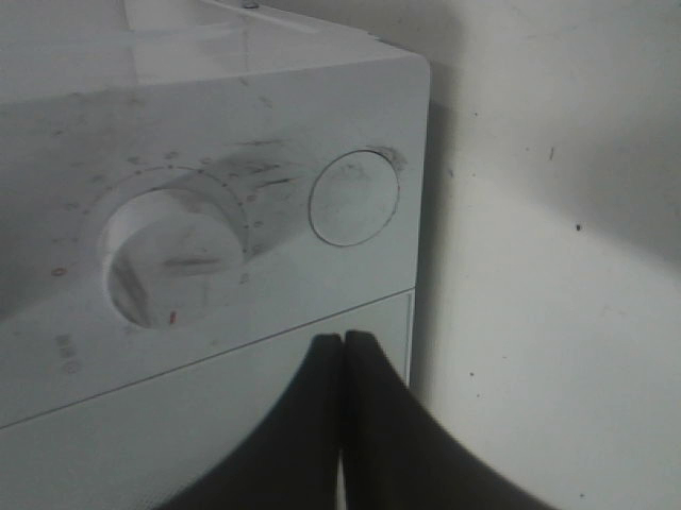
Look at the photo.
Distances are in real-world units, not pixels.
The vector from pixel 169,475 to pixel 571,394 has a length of 144 mm.
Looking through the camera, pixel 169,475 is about 196 mm away.
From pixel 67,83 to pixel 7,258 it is 47 mm.
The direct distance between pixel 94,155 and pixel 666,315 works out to 154 mm.
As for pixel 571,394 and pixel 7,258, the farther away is pixel 571,394.
